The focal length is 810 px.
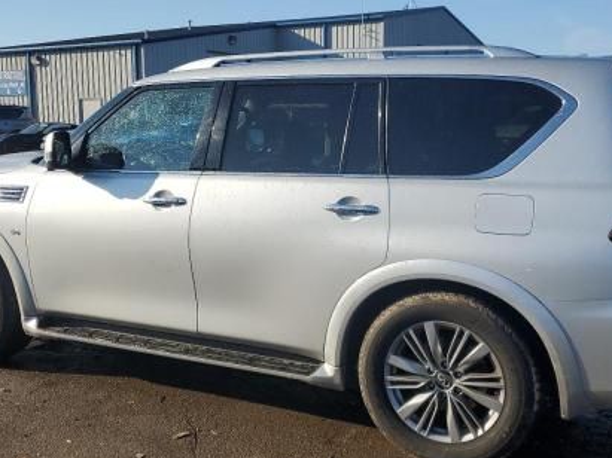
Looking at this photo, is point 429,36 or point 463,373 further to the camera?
point 429,36

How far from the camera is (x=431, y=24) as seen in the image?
39098mm

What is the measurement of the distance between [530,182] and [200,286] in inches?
71.8

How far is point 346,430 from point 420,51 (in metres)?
2.05

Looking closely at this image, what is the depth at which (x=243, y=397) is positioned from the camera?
481 cm

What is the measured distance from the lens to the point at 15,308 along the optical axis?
16.7 feet

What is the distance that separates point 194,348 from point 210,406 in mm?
444

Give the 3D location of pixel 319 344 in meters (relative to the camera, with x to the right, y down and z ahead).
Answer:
(0.07, 0.58, 4.06)

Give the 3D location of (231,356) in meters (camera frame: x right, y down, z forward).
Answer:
(-0.39, 0.67, 4.28)

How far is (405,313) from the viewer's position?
380 cm

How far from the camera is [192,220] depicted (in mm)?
4325

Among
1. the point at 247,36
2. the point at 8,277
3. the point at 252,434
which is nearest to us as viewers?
the point at 252,434

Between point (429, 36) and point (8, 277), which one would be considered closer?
point (8, 277)

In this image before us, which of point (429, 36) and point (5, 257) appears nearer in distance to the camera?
point (5, 257)

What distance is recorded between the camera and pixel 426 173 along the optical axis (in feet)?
12.6

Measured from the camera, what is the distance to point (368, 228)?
12.7 ft

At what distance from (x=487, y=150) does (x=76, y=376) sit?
9.88 ft

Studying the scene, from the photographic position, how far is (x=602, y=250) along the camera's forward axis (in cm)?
341

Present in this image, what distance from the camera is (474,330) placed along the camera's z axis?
3.67m

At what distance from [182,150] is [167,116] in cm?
28

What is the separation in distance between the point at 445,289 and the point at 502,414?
617mm

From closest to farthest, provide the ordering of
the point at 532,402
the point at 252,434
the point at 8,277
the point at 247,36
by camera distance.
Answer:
the point at 532,402 → the point at 252,434 → the point at 8,277 → the point at 247,36

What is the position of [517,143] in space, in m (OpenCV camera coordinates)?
(0.98, -0.40, 3.71)
